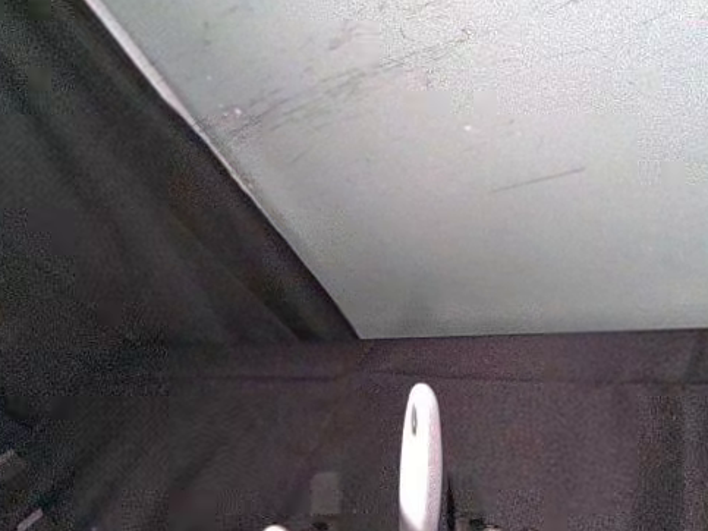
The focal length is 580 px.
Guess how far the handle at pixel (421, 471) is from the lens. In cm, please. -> 14.6 centimetres from the camera.
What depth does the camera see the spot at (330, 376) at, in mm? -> Somewhere near 515 millimetres.
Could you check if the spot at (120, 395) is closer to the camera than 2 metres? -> Yes
